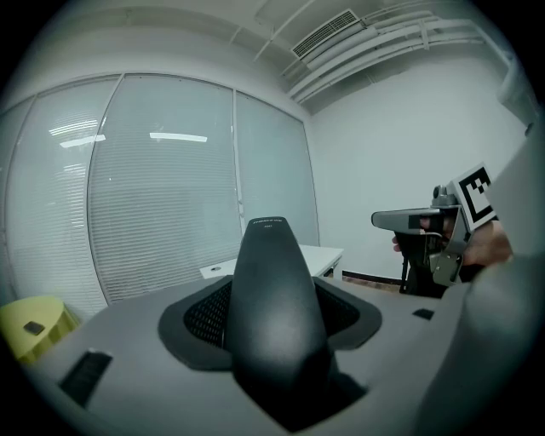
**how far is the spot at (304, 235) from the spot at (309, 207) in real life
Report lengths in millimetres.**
354 mm

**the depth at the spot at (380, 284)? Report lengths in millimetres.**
1184 mm

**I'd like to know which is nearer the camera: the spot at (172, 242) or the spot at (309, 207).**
the spot at (172, 242)

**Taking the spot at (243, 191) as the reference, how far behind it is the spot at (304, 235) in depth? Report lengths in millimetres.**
435 mm

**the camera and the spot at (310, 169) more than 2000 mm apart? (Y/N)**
N

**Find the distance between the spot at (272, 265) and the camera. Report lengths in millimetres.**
100 mm

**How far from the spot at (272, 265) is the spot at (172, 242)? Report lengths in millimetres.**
858 mm

